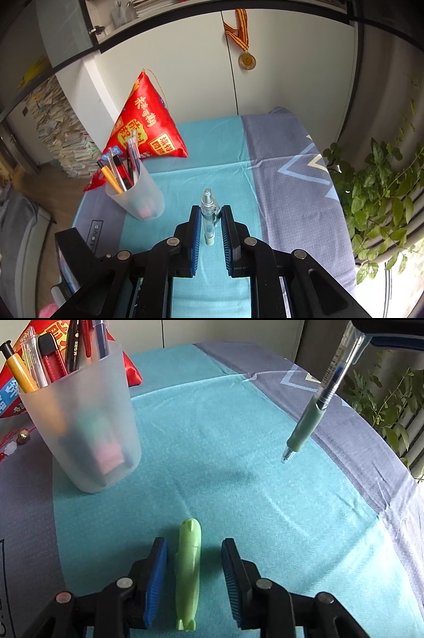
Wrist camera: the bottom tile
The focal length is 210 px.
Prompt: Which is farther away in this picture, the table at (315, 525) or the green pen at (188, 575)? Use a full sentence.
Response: Of the table at (315, 525) and the green pen at (188, 575), the one sitting further away is the table.

